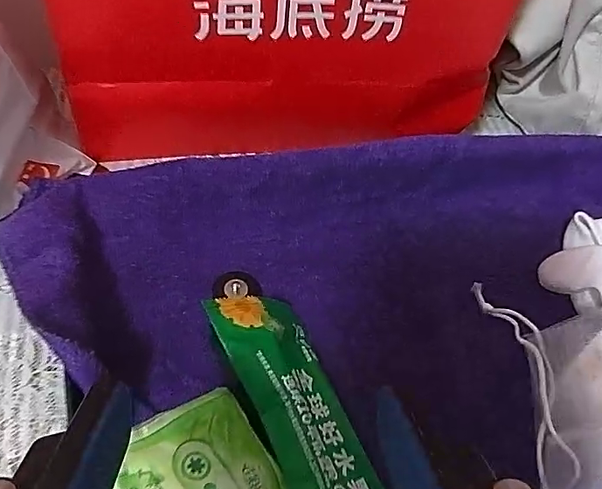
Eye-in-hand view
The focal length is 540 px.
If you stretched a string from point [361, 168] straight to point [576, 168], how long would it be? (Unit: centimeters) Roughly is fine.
14 cm
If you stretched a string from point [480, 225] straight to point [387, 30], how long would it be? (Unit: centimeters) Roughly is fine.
11 cm
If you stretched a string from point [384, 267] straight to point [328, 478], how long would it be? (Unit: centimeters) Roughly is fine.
11 cm
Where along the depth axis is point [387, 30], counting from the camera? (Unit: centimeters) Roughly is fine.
24 cm
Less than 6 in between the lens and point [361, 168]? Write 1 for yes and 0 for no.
0
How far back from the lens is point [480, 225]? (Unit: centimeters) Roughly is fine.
28 cm
